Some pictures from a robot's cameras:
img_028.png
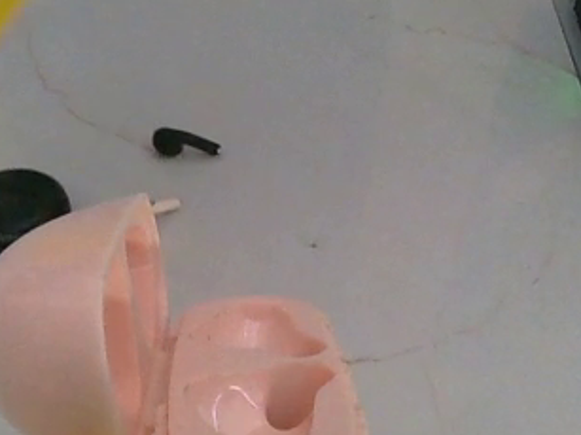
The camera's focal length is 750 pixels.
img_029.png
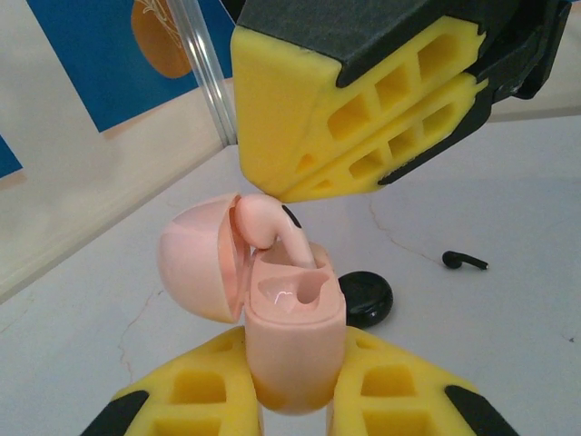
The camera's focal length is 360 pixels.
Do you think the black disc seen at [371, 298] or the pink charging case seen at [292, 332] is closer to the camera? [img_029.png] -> The pink charging case.
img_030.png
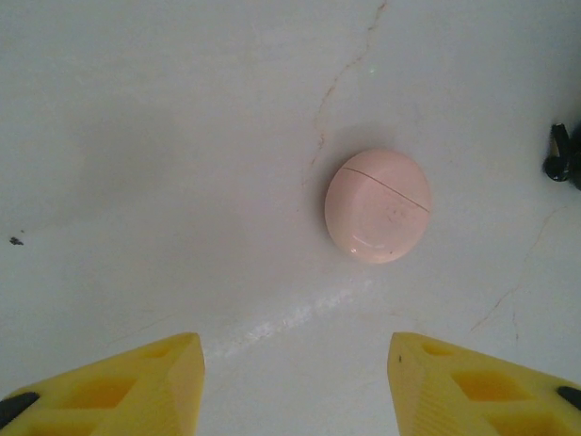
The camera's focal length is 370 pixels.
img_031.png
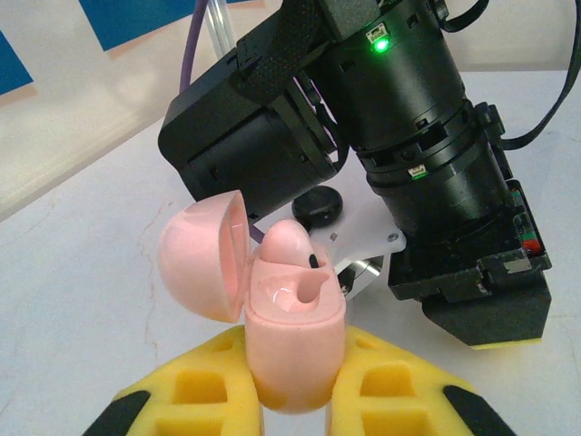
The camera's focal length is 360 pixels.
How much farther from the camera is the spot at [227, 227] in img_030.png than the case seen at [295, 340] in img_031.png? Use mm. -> 86mm.
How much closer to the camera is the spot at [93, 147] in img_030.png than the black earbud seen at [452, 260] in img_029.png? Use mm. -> 157mm.
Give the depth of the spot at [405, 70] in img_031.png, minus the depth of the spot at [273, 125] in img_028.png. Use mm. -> -243mm.
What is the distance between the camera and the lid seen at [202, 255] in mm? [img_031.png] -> 66mm.
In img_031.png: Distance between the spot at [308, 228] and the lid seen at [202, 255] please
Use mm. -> 270mm.
